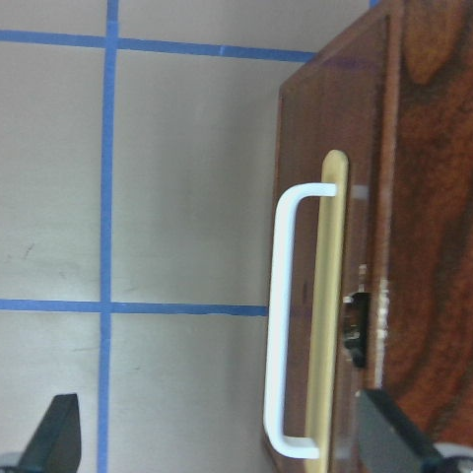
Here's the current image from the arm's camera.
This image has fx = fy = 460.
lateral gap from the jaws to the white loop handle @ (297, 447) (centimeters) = right by 6.3
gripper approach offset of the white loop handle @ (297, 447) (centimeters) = 12.7
